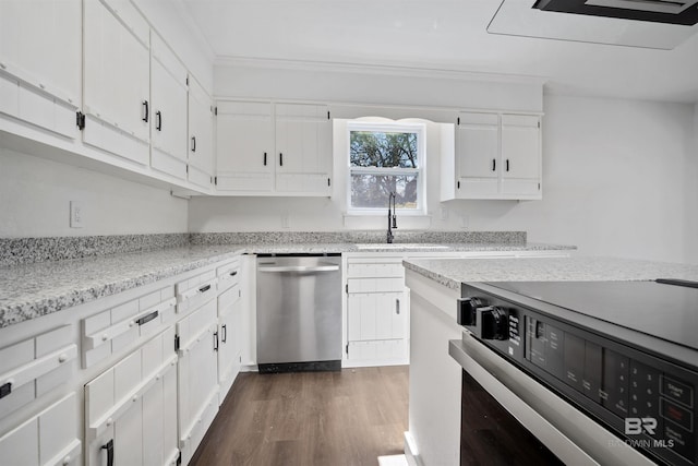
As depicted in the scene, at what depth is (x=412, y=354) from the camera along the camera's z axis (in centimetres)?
145

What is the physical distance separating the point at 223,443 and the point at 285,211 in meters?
1.99

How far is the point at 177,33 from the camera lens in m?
2.04

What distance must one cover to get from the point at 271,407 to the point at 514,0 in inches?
92.2

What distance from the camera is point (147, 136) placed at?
5.42ft

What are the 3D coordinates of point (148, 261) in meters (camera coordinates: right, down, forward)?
(-0.92, 0.13, 1.46)

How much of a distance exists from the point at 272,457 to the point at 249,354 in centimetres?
100

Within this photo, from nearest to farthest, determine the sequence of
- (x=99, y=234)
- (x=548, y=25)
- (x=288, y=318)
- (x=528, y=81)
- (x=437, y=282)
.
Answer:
(x=437, y=282), (x=548, y=25), (x=99, y=234), (x=288, y=318), (x=528, y=81)

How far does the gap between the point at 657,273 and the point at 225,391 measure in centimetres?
222

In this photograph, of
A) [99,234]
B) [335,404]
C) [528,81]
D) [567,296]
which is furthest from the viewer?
[528,81]

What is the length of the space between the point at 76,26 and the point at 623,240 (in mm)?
4919

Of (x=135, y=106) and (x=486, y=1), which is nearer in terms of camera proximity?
(x=135, y=106)

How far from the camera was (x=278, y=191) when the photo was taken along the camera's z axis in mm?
2834

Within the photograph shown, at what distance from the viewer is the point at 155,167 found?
1749 millimetres

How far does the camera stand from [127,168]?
4.94ft

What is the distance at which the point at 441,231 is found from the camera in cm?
331

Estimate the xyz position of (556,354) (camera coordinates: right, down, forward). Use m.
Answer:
(0.32, 0.19, 0.49)

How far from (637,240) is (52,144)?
5.08m

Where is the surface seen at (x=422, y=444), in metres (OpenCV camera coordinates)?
(0.30, 0.85, 1.28)

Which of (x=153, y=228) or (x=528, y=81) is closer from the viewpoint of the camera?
(x=153, y=228)

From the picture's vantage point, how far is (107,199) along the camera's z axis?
1763 millimetres

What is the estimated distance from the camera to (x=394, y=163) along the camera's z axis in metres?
3.35

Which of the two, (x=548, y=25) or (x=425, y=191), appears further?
(x=425, y=191)
